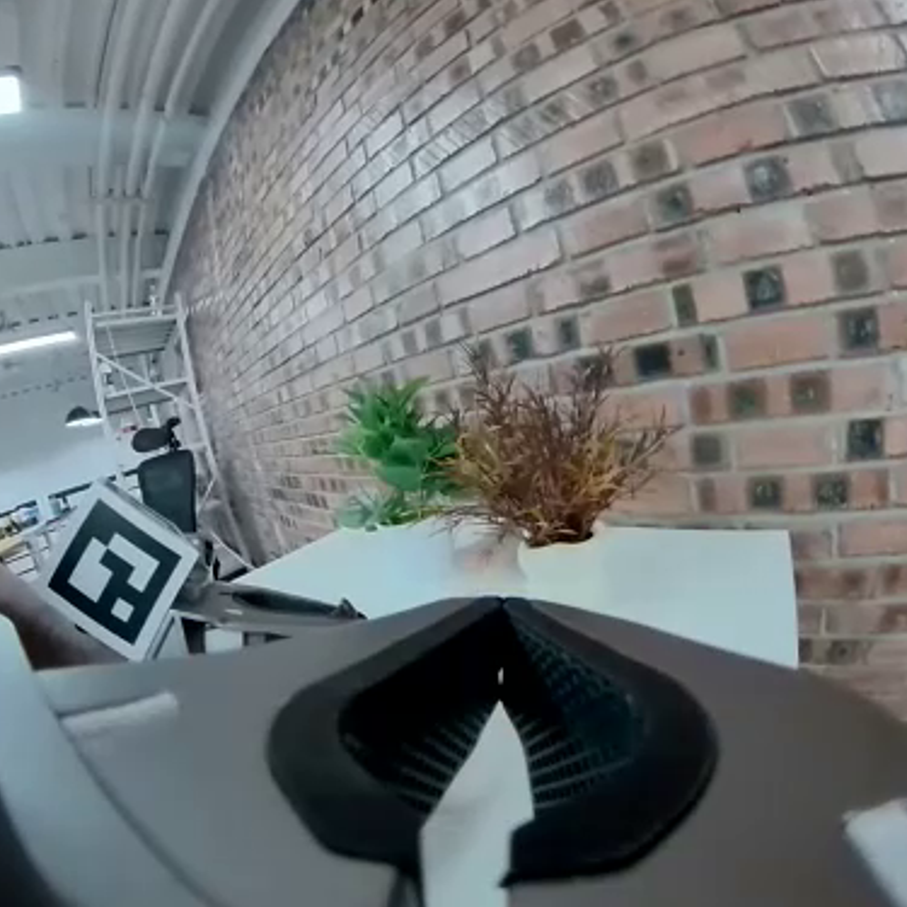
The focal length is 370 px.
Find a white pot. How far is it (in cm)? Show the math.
Location: (559, 572)
Edges: (523, 572), (603, 572)
Size in the image = 603 - 523 = 80 px
Actual size: about 8.1 cm
Depth = focal length * actual size / size in the image = 370 * 8.1 / 80 = 37.5 cm
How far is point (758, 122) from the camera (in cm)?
29.0
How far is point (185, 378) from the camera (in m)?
1.863
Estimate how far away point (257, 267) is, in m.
1.037
